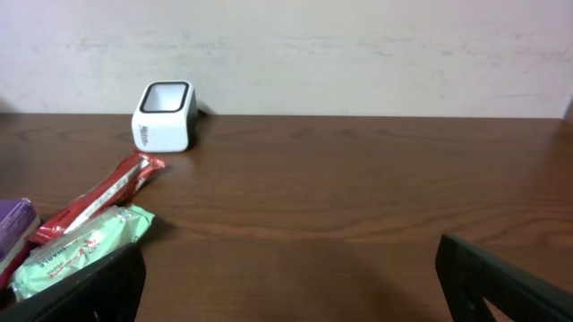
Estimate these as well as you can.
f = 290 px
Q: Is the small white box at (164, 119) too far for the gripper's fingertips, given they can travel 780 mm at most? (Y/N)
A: N.
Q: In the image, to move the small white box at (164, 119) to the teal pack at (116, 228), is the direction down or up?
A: Down.
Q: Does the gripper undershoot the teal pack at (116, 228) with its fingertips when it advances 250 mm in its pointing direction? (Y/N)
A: N.
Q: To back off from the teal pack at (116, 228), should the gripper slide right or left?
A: Right.
